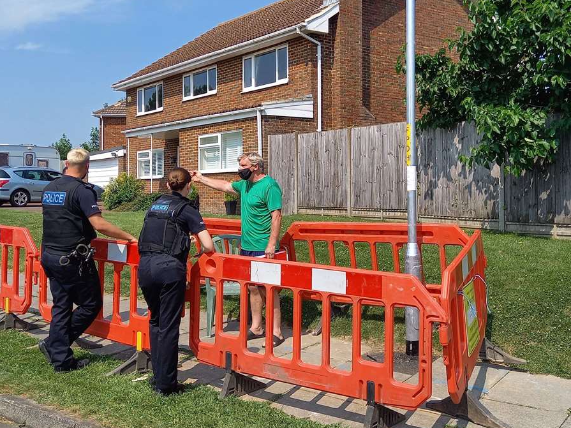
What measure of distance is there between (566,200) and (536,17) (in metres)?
2.98

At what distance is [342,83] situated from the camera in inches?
763

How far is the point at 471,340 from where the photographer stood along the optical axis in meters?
5.00

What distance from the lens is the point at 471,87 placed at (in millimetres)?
11253

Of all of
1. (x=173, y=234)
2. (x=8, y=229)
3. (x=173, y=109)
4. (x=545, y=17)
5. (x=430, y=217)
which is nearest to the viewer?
(x=173, y=234)

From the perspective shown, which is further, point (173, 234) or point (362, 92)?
point (362, 92)

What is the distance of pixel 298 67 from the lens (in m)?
19.9

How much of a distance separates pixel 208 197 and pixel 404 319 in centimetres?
1435

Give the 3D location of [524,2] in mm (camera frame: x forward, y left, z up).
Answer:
(9822, -3755, 3313)

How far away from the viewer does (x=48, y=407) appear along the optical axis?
516 centimetres

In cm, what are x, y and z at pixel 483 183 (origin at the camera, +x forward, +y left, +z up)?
(1168, -363, 56)

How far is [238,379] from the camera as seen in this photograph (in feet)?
17.5

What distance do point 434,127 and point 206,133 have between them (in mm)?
11040

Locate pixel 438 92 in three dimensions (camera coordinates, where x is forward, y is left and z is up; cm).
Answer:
(1191, -287, 228)

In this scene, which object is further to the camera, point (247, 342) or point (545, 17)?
point (545, 17)

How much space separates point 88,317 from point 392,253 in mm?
3939

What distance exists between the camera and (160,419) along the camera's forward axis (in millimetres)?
4761

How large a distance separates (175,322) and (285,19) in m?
17.6

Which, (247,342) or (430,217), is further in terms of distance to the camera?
(430,217)

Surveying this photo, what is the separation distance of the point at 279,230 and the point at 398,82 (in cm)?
1563

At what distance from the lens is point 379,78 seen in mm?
20539

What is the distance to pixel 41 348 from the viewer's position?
20.3 ft

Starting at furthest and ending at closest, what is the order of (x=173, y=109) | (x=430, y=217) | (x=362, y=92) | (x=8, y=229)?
(x=173, y=109)
(x=362, y=92)
(x=430, y=217)
(x=8, y=229)
